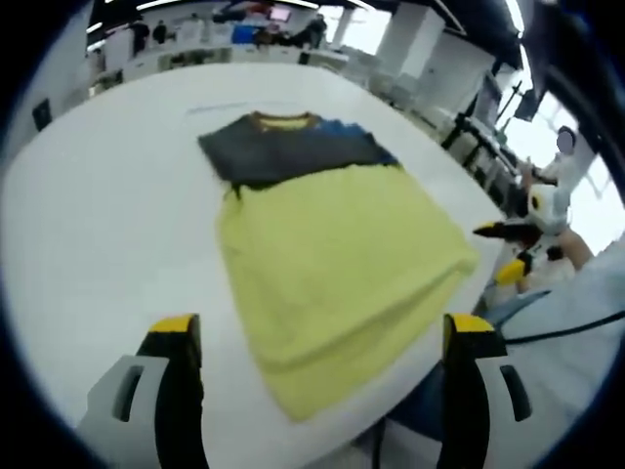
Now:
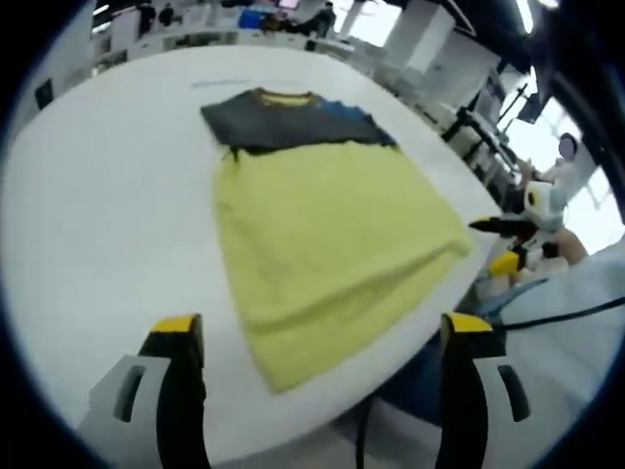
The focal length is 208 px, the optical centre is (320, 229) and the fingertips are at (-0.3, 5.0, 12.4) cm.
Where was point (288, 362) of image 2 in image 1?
[303, 396]
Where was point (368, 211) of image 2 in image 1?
[374, 241]
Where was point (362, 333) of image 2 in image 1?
[372, 363]
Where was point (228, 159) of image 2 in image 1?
[230, 198]
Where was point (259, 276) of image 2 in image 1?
[271, 318]
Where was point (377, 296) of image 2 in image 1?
[385, 327]
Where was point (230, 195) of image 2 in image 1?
[235, 238]
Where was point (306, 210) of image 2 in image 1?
[313, 247]
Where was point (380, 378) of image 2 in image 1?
[391, 403]
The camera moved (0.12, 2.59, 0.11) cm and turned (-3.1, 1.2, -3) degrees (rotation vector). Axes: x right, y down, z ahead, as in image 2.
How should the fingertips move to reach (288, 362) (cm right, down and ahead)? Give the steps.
In image 1: (303, 396)
Lens distortion: too large to triangulate
Depth ≈ 13.2 cm
Right of the camera ≈ -2.4 cm
Down from the camera ≈ 10.0 cm
From the fingertips = (right, down, depth) − fingertips = (-2.4, 10.0, 13.2) − (-0.3, 5.0, 12.4) = (-2.1, 5.0, 0.8) cm
Between the fingers? no
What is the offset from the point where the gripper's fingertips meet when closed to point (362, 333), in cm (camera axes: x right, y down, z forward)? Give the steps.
In image 1: (372, 363)
Lens distortion: too large to triangulate
Depth ≈ 16.4 cm
Right of the camera ≈ 3.8 cm
Down from the camera ≈ 9.2 cm
From the fingertips = (right, down, depth) − fingertips = (3.8, 9.2, 16.4) − (-0.3, 5.0, 12.4) = (4.1, 4.2, 4.0) cm
Between the fingers? no
